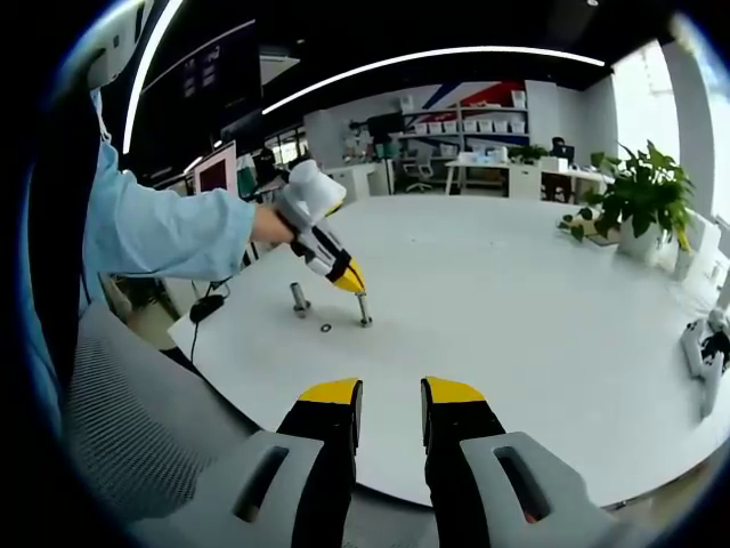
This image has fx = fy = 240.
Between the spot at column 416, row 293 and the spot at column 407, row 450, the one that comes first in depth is the spot at column 407, row 450.
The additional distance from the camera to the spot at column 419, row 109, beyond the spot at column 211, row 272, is 188.9 inches.
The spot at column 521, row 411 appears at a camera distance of 8.3 inches.
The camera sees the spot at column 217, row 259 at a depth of 10.1 inches.
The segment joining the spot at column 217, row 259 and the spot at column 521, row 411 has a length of 16.5 inches.
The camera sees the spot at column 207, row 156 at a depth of 28.0 inches.
